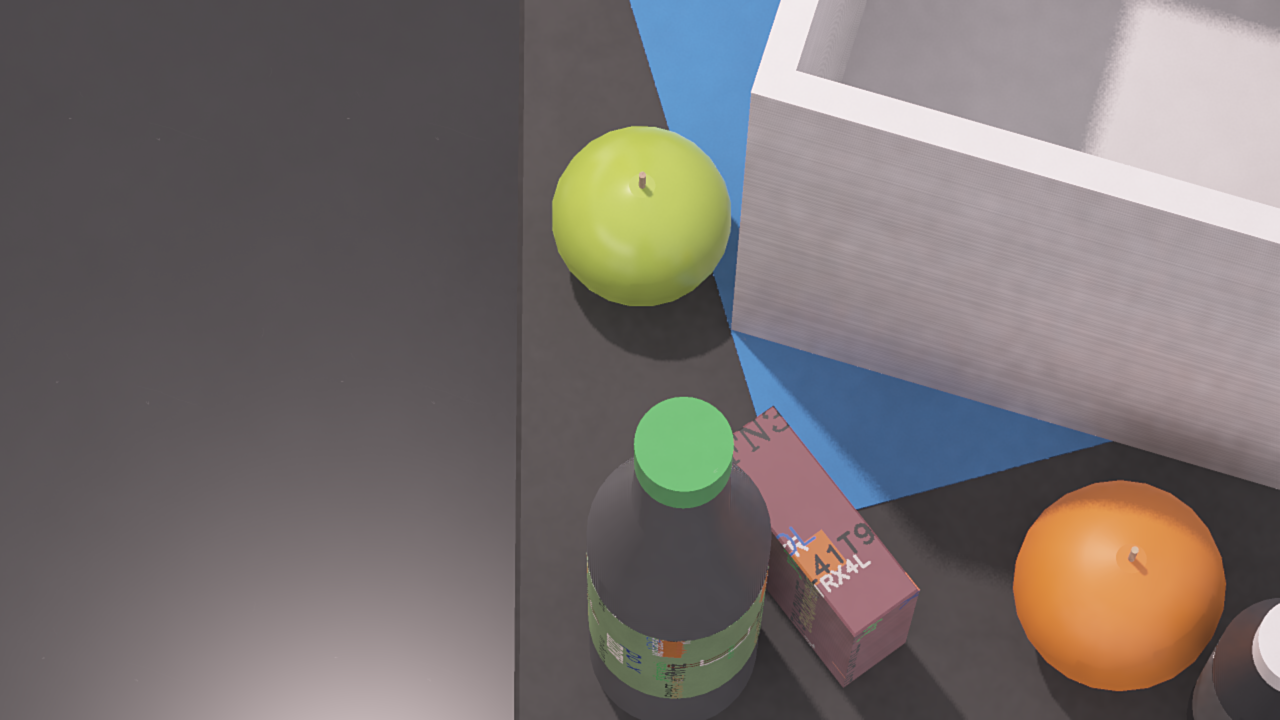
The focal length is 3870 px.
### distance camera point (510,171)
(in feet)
Its depth is about 7.5 feet.

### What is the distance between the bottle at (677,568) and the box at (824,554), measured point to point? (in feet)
My estimate is 0.4 feet.

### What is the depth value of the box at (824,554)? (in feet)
It's roughly 4.3 feet from the lens.

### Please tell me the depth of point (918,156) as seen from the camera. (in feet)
Point (918,156) sits about 4.0 feet away.

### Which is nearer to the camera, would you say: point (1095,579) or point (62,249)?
The closer one is point (1095,579).

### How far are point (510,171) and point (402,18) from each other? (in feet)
0.4 feet

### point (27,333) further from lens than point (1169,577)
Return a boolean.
True

